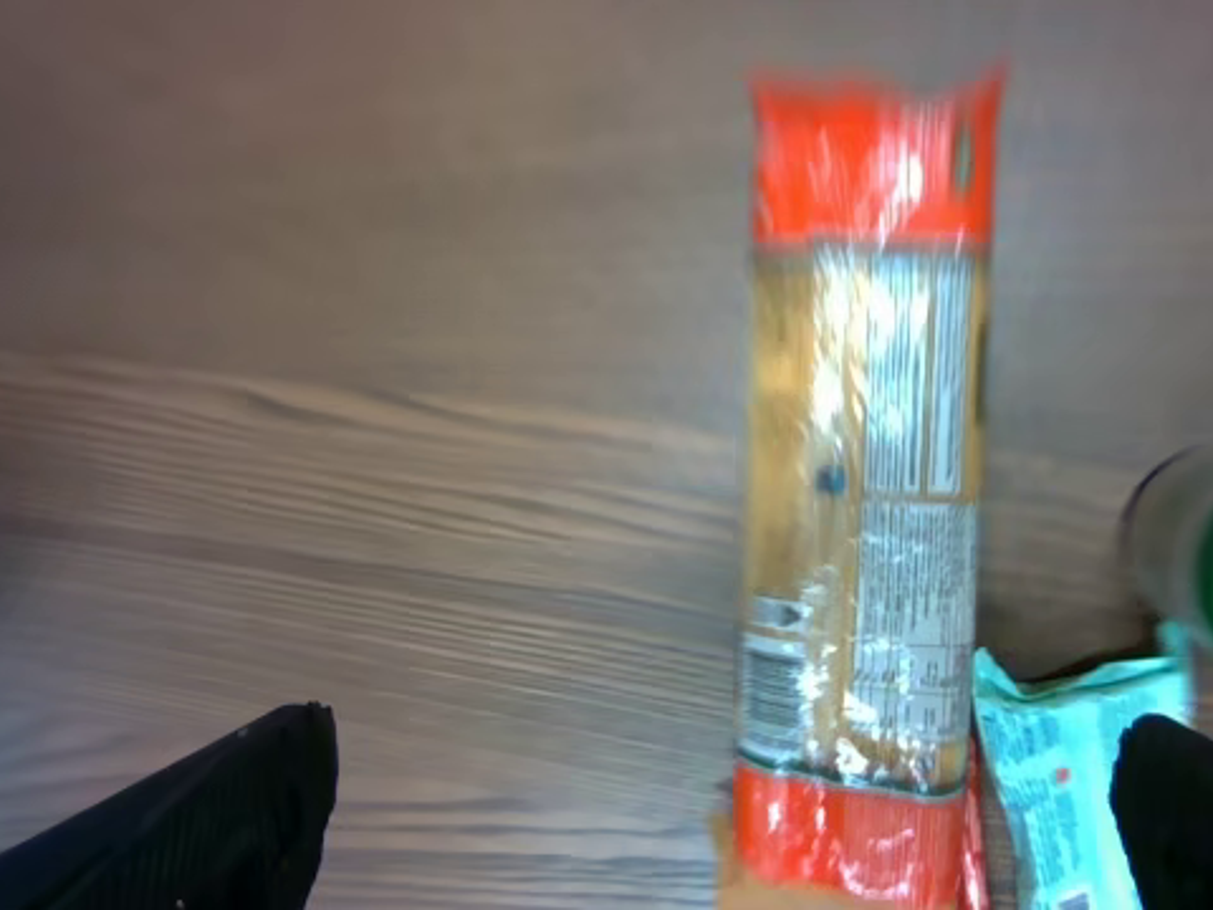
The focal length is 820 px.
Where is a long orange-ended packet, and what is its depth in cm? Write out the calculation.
Location: (860, 506)
Edges: (747, 488), (980, 495)
Apparent span = √((980 - 747)² + (495 - 488)²) = 233 px
True span ≈ 7.8 cm
Distance from the camera = focal length · true span / apparent span = 820 · 7.8 / 233 = 27.5 cm
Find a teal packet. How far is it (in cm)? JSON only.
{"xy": [1075, 757], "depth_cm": 28.0}
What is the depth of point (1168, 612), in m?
0.267
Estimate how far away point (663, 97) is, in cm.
30.5
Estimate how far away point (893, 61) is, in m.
0.290
